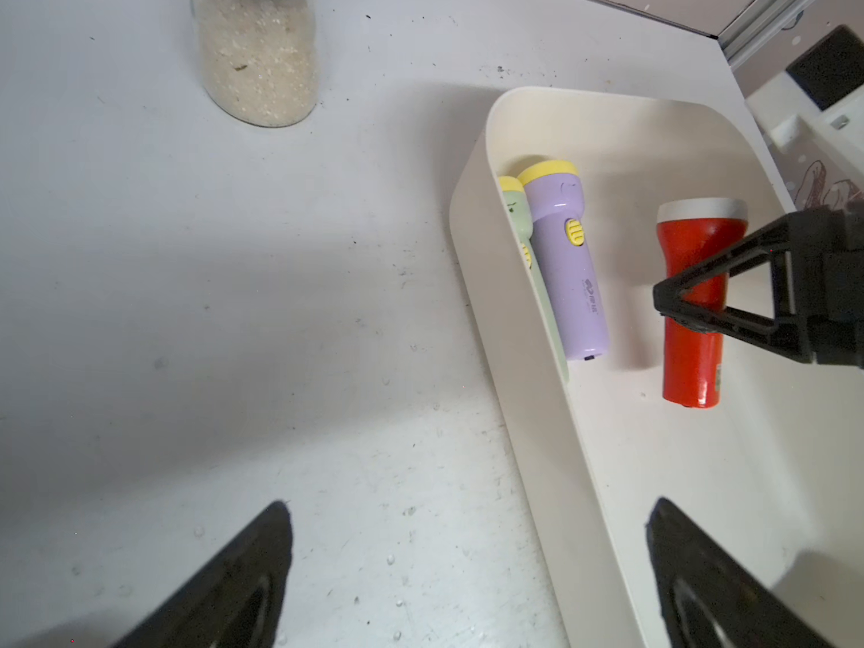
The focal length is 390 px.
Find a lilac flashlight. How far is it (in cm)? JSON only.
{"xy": [552, 183], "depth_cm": 24.7}
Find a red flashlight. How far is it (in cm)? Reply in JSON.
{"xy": [701, 226], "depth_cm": 22.7}
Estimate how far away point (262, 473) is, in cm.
17.7
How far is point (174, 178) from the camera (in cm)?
20.1
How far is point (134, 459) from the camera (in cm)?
16.1
